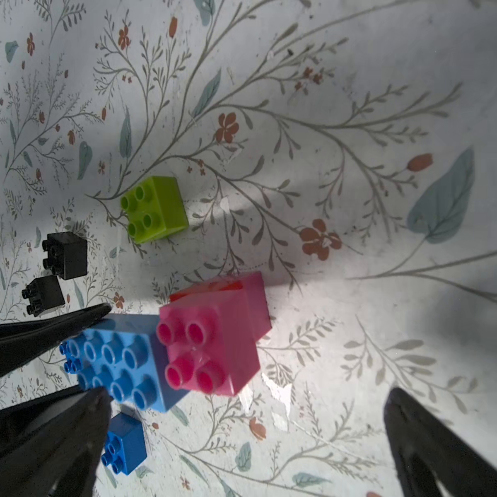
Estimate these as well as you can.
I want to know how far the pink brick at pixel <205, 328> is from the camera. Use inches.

Roughly 3.8 inches.

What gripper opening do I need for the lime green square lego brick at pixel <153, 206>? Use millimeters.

It's about 37 millimeters across.

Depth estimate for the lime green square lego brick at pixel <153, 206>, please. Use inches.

Its depth is about 6.5 inches.

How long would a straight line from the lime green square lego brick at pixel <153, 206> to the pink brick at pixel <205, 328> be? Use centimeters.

About 9.5 centimeters apart.

